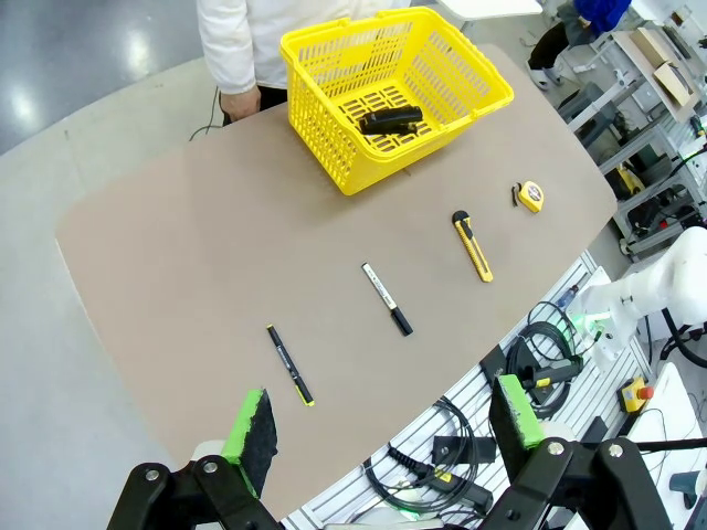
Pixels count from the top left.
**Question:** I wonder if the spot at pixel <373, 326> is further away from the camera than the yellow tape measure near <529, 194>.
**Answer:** Nope.

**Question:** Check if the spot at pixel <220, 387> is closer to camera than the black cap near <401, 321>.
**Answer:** Yep.

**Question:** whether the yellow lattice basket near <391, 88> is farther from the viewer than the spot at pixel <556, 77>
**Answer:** Nope.

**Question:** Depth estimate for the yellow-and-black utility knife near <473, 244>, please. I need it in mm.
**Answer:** Approximately 721 mm.

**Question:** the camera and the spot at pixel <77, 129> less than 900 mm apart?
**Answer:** Nope.

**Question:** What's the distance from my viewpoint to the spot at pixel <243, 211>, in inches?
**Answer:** Approximately 24.7 in.

